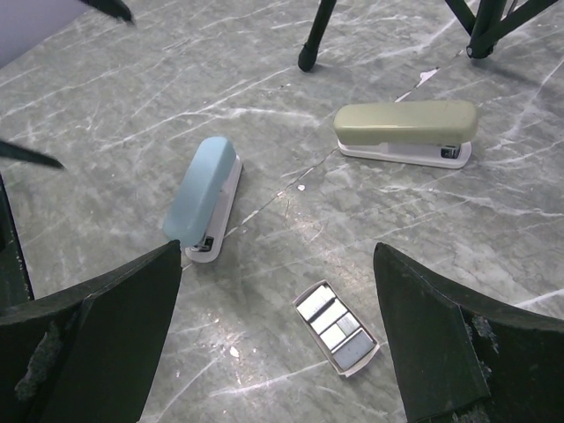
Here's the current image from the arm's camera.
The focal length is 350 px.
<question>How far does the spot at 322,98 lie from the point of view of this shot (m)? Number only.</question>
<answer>0.343</answer>
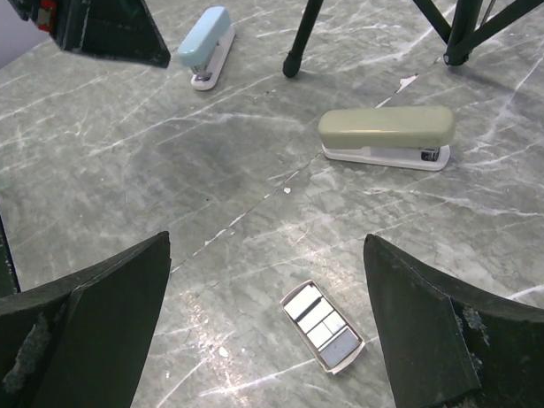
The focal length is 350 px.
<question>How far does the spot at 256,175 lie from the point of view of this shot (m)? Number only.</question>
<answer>0.328</answer>
